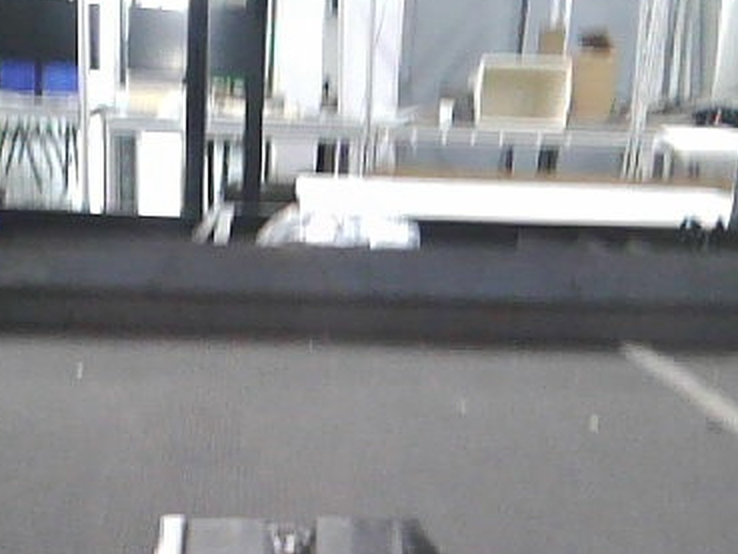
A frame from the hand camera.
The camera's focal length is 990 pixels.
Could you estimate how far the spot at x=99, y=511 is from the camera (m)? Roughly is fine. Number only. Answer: 0.53
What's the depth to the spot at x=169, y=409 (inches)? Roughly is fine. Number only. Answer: 27
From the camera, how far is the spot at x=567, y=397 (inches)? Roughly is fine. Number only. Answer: 30
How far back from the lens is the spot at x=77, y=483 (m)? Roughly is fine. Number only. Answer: 0.56
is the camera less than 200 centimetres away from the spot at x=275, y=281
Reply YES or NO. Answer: YES
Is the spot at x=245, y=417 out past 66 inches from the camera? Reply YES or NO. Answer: NO
